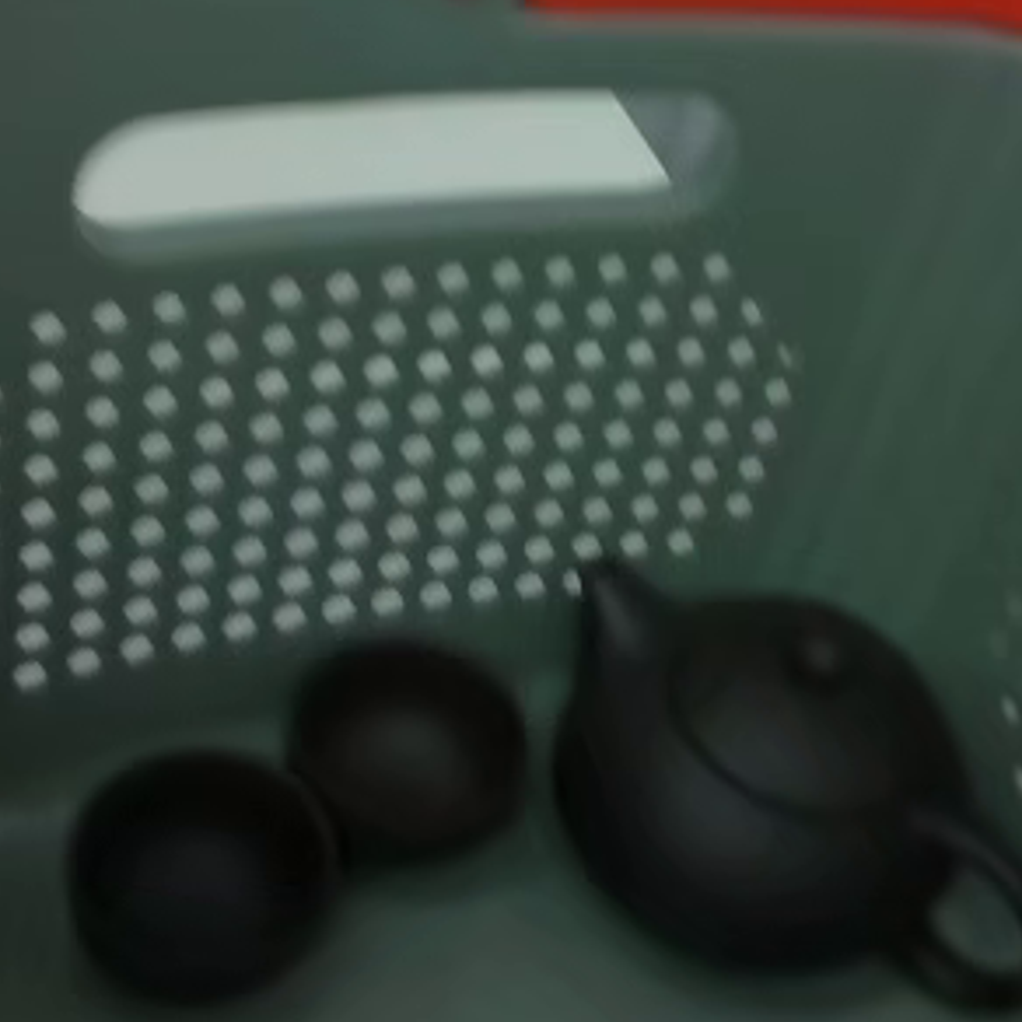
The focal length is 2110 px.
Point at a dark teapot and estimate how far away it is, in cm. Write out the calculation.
Location: (761, 782)
Edge pixels: (790, 966), (849, 617)
Size in the image = √((849 - 790)² + (966 - 617)²) = 354 px
True size ≈ 6.4 cm
Depth = focal length · true size / size in the image = 2110 · 6.4 / 354 = 38.1 cm
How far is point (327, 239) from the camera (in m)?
0.348
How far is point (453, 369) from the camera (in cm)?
37.6
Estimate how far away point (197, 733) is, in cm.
41.5
